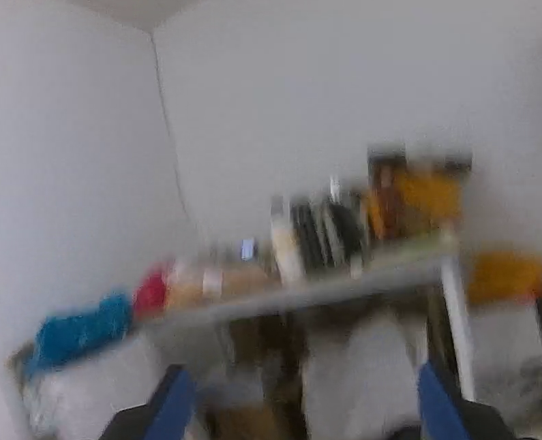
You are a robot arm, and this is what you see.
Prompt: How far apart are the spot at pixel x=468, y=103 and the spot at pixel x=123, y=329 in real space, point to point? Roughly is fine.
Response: About 2.0 metres

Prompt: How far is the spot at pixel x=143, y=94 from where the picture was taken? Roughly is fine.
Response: About 2.8 metres

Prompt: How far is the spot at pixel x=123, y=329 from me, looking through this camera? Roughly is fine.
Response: About 1.3 metres

